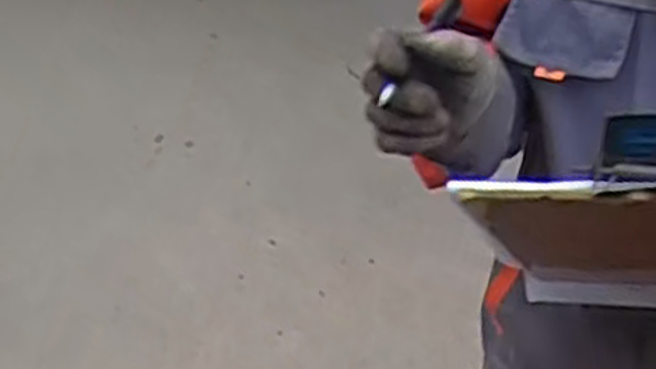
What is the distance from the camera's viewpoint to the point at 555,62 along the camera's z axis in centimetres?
74.3

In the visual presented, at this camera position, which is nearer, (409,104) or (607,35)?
(409,104)

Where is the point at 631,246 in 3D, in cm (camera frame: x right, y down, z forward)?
(20.2, 4.1, 60.8)

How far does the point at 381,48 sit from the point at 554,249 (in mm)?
183

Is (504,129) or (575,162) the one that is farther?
(575,162)

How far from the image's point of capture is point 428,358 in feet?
6.93

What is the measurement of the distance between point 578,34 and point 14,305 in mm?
1812

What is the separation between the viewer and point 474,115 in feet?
2.30

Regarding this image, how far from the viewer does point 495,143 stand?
0.76m

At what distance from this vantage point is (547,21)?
2.416 ft

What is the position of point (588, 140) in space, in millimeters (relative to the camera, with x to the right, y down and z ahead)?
(232, -40, 822)

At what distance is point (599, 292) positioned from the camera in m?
0.75

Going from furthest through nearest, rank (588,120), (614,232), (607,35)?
(588,120), (607,35), (614,232)

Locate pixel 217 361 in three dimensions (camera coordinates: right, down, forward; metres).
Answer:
(-0.254, 0.410, 2.185)

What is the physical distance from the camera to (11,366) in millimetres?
2098

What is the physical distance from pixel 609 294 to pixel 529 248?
137 millimetres

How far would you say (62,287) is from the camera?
2333 millimetres

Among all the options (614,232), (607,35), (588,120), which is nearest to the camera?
(614,232)

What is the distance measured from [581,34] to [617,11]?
0.03 metres

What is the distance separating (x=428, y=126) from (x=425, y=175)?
5.82 inches

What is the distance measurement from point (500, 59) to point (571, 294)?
0.20 meters

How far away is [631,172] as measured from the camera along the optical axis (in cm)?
48.6
